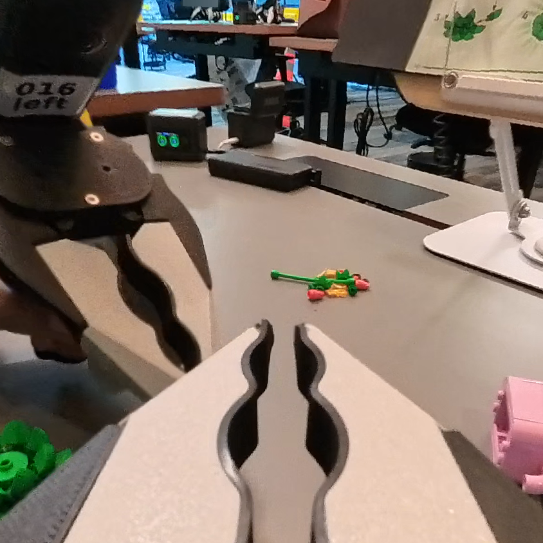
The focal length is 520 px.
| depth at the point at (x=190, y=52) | 316.6 centimeters. |
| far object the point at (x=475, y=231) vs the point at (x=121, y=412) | The point at (x=475, y=231). |
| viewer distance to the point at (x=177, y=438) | 8.8 centimeters. |
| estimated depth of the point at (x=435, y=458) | 8.2 centimeters. |
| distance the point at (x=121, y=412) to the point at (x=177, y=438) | 20.2 centimeters. |
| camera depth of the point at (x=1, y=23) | 20.4 centimeters. |
